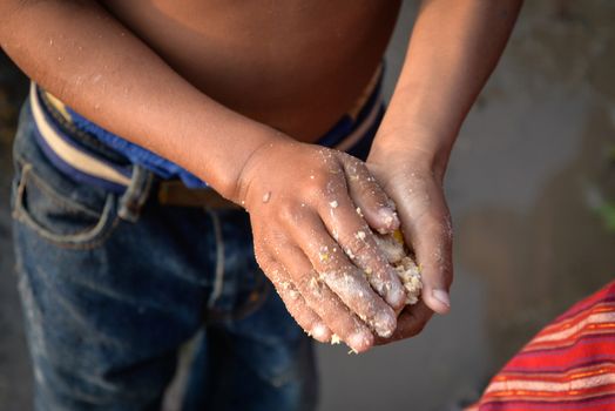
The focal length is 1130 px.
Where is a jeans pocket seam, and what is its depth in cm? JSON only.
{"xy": [67, 238], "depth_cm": 89.6}
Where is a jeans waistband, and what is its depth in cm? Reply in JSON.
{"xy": [117, 172], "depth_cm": 87.4}
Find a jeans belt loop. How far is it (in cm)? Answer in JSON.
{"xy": [135, 194], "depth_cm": 86.6}
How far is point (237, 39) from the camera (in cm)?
80.2
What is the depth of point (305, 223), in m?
0.715
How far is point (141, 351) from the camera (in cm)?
95.8
